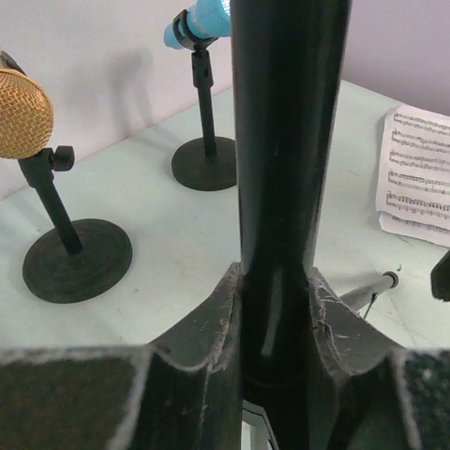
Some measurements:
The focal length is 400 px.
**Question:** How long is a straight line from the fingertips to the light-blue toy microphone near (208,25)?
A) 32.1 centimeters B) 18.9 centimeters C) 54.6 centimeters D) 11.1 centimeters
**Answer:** A

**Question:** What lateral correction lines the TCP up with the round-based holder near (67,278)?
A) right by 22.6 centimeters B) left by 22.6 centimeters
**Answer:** B

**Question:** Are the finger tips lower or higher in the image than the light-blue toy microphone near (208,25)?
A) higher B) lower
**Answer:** B

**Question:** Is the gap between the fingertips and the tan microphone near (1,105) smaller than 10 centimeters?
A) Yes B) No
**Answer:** B

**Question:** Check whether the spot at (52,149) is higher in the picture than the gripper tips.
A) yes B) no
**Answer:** A

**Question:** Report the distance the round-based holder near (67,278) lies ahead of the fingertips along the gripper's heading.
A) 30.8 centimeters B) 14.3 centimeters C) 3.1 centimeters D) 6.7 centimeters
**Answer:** B

